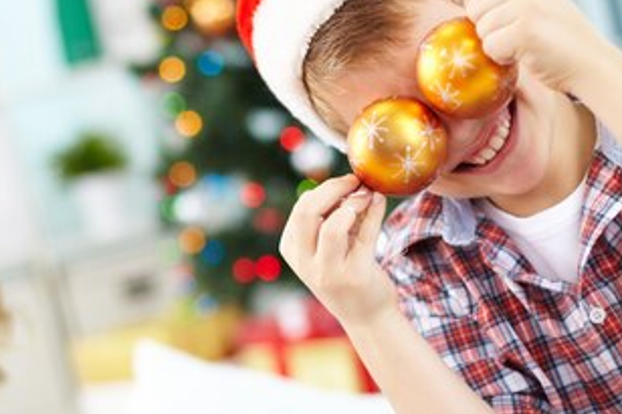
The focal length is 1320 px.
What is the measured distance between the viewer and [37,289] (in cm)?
409

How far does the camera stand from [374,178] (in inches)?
44.9

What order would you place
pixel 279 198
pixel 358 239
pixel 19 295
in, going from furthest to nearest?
pixel 19 295, pixel 279 198, pixel 358 239

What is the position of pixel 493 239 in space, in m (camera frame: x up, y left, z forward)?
(-0.03, -0.16, 1.21)

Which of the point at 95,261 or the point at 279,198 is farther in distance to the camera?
the point at 95,261

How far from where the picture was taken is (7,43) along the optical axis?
179 inches

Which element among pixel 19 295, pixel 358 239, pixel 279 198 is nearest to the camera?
pixel 358 239

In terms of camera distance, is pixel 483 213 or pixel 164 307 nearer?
pixel 483 213

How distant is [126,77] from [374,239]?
3336 mm

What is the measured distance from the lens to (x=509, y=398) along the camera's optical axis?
3.87ft

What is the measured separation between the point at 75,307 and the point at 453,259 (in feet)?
9.78

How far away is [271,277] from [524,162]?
2294mm

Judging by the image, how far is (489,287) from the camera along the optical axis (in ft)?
4.02

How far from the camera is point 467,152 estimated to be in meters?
1.16

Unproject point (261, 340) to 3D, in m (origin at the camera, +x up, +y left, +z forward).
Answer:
(-0.34, 0.12, 3.32)

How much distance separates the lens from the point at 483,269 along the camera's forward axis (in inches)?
48.6

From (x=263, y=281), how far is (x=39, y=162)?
1354 mm

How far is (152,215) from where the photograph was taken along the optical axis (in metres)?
4.45

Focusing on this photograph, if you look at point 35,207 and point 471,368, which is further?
point 35,207

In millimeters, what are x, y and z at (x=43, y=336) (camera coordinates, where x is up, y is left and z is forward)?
(-401, 832, 4053)

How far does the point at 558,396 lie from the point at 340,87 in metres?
0.34

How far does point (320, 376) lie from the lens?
320 cm

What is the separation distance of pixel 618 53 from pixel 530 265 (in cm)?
25
